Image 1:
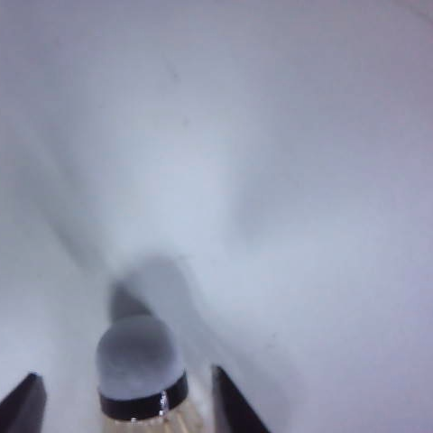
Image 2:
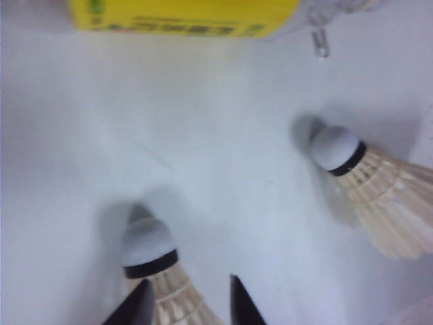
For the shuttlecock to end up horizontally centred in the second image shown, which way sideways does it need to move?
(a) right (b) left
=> b
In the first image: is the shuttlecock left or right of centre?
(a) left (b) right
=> a
